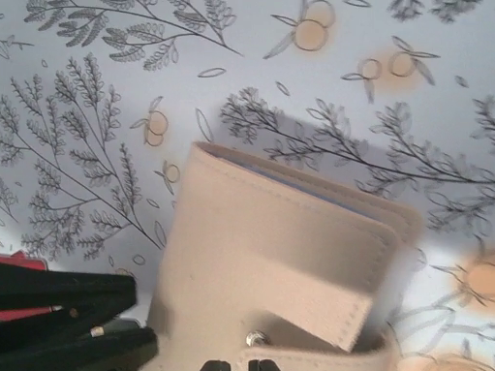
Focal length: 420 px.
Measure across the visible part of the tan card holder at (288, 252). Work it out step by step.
Real size ≈ 8.0 cm
Edge pixels: (156, 286), (382, 343)
Size in pixels = √((382 − 156)² + (343 − 286)²) = 233 px
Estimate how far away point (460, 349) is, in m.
0.126
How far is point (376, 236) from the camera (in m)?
0.110
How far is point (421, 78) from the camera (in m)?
0.118
